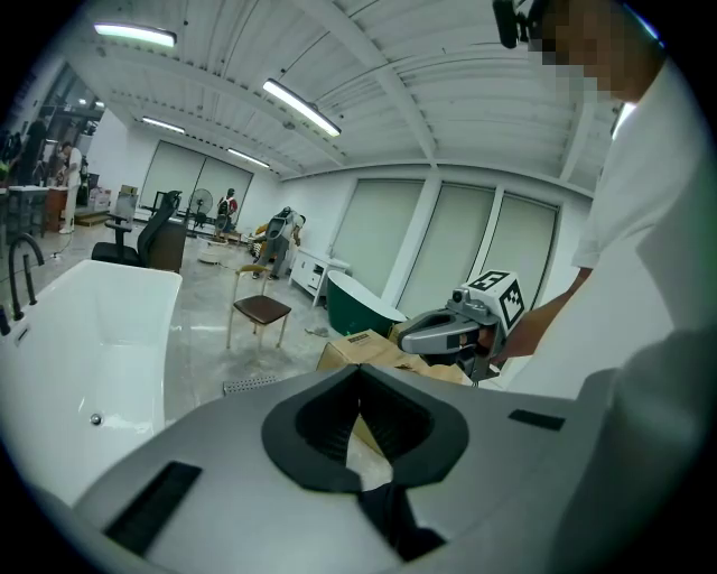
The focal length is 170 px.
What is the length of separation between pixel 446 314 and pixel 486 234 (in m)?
2.16

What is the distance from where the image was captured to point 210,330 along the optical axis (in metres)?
1.22

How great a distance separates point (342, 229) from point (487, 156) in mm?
2764

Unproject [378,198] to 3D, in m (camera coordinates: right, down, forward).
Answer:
(0.380, -1.586, 2.933)

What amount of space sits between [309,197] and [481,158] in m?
3.87

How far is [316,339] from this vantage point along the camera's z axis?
1850mm

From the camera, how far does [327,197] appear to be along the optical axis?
365.5 cm

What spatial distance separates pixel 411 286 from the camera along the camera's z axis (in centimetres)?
240.8

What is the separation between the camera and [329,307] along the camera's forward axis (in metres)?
2.24

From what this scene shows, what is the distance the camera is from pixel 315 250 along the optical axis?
12.062ft

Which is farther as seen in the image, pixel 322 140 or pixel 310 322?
pixel 322 140

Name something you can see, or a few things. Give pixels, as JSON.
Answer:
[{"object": "mat", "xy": [249, 386]}]

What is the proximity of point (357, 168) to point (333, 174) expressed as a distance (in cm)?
78.8

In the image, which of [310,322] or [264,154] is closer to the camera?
[310,322]

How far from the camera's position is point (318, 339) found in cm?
186.4

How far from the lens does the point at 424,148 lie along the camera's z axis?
183.4cm

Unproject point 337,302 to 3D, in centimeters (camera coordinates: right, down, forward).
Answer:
(-25.5, 22.9, 215.5)

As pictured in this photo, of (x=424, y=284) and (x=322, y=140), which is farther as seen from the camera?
(x=322, y=140)
